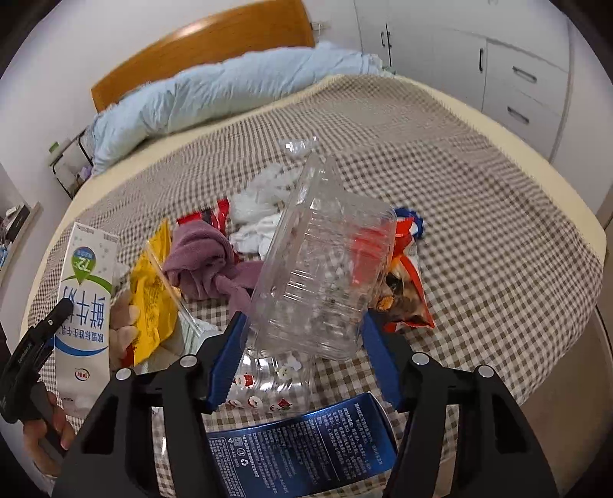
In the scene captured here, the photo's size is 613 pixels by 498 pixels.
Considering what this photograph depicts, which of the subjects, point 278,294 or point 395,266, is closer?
point 278,294

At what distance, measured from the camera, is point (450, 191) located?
0.267 meters

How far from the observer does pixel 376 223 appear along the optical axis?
13.5 centimetres

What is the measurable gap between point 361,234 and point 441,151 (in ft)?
1.012

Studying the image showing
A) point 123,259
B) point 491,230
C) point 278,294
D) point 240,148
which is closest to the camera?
point 278,294

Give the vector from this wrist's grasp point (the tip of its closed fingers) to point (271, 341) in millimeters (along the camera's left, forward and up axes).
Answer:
(20, -10, -10)

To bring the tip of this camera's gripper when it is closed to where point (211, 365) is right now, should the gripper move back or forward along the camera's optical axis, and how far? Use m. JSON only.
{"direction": "back", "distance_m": 0.055}

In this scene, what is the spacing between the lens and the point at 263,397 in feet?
0.543

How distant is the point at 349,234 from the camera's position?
5.26 inches

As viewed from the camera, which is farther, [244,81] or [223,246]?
[244,81]

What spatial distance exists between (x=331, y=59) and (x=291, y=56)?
138mm

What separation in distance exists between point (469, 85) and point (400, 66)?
0.614 meters

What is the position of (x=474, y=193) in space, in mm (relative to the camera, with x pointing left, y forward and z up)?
(-232, 257, 83)

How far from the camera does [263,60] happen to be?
0.586m

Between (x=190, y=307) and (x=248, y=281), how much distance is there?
0.244ft

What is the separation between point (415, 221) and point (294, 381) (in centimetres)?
19.8

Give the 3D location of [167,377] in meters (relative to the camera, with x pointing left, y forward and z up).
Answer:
(0.048, 0.063, -0.042)

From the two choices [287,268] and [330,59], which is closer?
[287,268]

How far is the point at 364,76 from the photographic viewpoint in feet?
1.723

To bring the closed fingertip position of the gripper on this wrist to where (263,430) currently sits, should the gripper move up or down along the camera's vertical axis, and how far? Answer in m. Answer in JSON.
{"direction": "down", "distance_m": 0.063}

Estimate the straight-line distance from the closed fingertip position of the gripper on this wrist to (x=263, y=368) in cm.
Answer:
8.1

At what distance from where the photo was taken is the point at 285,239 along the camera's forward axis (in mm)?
131

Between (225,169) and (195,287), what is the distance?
0.870 ft

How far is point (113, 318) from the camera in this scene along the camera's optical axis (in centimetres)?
19.9

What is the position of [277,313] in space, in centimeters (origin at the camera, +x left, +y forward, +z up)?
(1.5, 12.1, -3.2)

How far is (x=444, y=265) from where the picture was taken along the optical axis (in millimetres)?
209

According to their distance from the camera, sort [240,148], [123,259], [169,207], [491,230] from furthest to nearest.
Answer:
[240,148] → [169,207] → [123,259] → [491,230]
